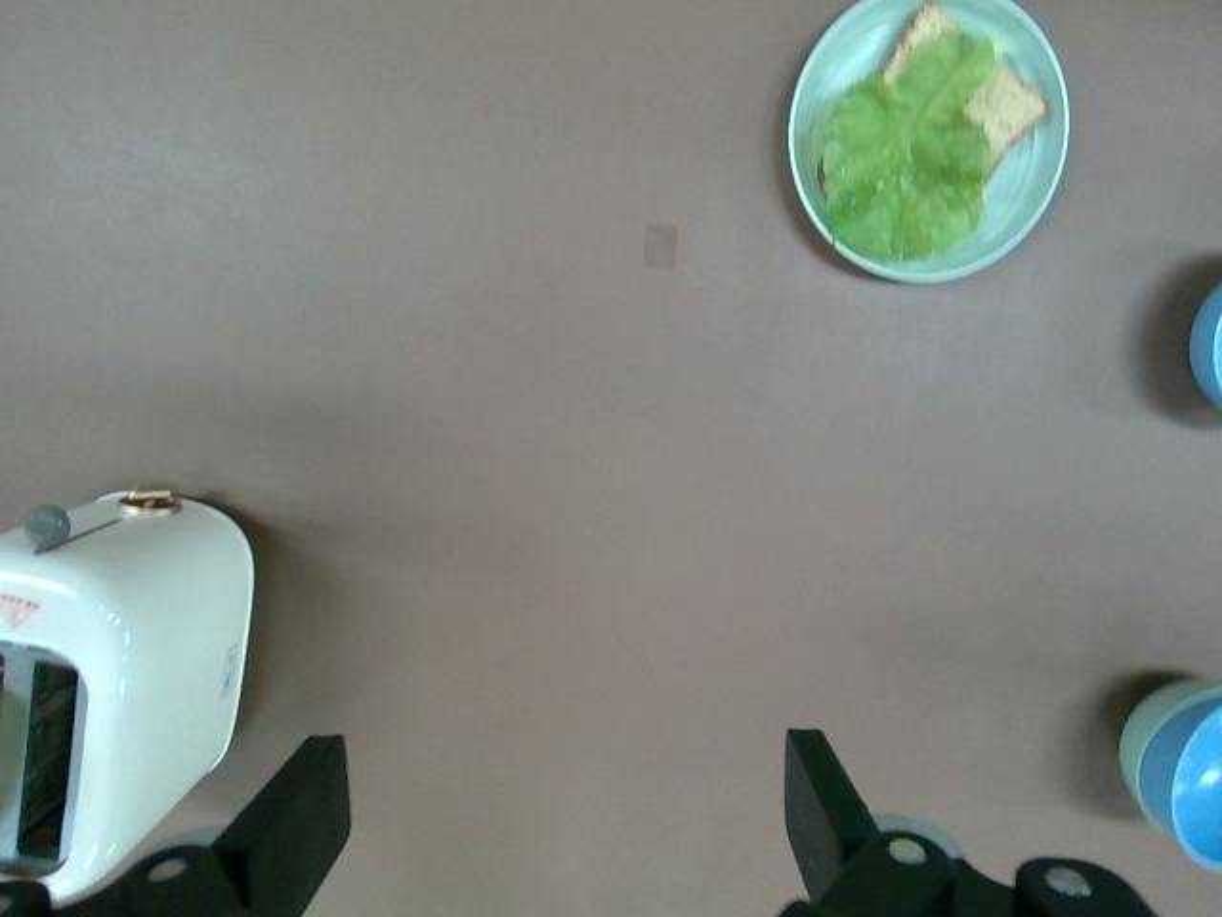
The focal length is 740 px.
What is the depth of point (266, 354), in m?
0.552
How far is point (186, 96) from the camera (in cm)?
52.1
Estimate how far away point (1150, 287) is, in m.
0.554
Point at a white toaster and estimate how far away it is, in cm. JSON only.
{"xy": [125, 619], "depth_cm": 43.2}
